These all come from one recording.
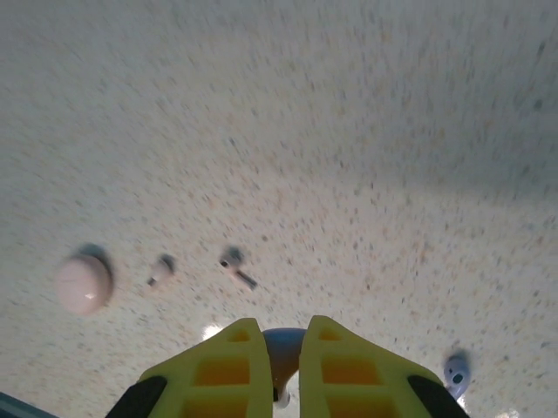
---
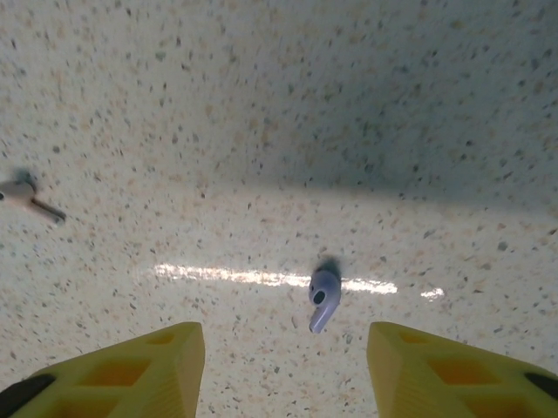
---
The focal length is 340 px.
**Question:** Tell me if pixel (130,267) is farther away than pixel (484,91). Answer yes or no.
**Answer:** yes

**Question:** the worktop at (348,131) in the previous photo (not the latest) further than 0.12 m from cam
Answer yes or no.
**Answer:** yes

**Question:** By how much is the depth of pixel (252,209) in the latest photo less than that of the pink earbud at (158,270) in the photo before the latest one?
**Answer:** 0.108 m

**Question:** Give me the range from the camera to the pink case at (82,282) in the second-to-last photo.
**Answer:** approx. 0.275 m

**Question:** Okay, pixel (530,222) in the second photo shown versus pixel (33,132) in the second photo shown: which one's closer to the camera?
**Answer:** pixel (530,222) in the second photo shown

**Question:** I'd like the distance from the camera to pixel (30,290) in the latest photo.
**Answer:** approx. 0.189 m

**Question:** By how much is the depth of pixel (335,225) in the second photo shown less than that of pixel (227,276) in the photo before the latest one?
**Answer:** 0.102 m

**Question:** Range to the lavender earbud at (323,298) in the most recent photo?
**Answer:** approx. 0.139 m

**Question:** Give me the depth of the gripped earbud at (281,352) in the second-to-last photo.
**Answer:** approx. 0.083 m

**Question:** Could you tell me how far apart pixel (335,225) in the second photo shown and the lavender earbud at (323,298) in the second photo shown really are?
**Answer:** approx. 0.031 m

